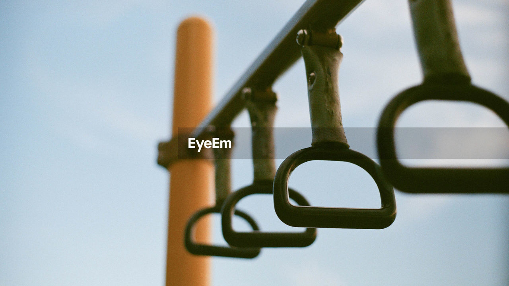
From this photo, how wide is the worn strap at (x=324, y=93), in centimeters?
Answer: 4.4
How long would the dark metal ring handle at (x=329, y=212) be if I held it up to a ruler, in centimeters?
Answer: 16.2
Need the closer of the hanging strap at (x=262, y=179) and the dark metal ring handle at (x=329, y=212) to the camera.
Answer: dark metal ring handle
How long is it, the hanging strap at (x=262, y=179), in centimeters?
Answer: 27.2
